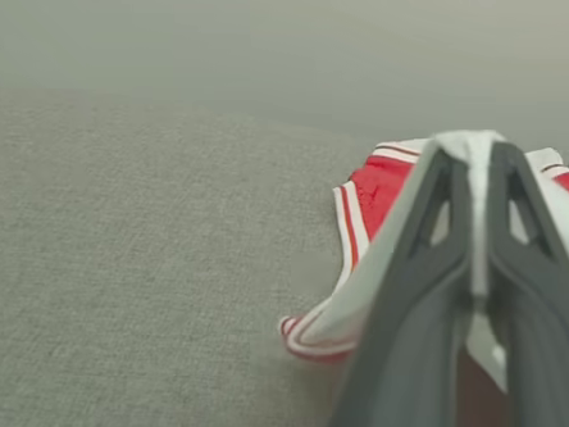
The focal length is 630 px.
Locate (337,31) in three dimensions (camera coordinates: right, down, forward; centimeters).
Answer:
(5.7, -21.3, 73.8)

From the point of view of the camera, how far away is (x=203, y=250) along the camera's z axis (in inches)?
14.28

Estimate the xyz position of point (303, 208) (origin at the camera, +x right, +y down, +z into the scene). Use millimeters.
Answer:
(12, -3, 402)

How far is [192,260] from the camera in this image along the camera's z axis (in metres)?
0.358

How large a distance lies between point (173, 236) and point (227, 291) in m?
0.053

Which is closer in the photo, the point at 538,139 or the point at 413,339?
the point at 413,339

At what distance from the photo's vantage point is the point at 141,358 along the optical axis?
1.005ft

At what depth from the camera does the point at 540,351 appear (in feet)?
0.217

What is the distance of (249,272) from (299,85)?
48.0 centimetres

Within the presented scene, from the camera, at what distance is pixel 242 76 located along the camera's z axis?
0.802 meters

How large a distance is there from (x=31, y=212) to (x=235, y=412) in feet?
0.562

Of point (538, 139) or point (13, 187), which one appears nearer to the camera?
point (13, 187)

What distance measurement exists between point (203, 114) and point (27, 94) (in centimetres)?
12.2

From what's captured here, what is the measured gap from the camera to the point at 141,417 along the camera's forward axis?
283mm

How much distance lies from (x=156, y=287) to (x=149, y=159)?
0.410 feet

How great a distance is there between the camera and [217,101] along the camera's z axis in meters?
0.826

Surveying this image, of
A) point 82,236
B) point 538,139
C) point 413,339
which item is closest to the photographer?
point 413,339

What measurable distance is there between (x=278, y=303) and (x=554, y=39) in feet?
1.727

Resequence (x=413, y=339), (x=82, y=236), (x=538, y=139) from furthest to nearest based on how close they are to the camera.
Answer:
(x=538, y=139)
(x=82, y=236)
(x=413, y=339)

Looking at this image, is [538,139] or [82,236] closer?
[82,236]

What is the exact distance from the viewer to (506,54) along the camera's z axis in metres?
0.705

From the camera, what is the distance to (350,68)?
0.763 metres

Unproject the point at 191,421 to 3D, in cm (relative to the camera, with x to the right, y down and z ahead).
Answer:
(-3.3, 8.0, 28.1)
